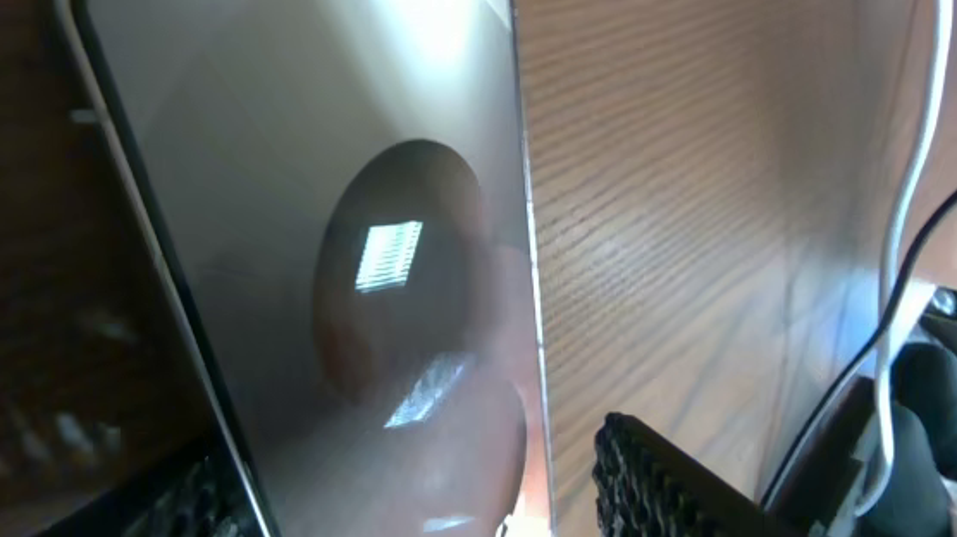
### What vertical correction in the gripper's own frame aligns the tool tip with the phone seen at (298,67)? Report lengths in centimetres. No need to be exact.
Up: 6 centimetres

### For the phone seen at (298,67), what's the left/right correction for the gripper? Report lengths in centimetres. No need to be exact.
Left: 2 centimetres

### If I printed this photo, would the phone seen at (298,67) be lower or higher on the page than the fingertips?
Higher

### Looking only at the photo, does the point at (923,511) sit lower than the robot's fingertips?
Yep

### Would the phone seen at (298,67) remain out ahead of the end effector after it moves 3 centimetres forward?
Nope

